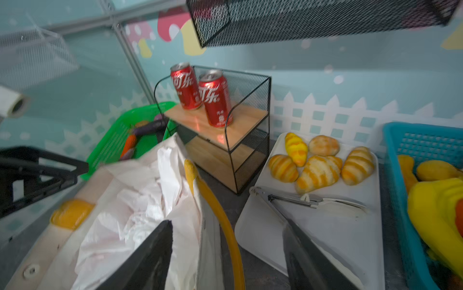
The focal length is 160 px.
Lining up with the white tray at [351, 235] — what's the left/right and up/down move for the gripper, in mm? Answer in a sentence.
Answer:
You'd go 257mm to the right and 228mm down.
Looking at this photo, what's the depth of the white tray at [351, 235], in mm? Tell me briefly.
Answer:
333mm from the camera.
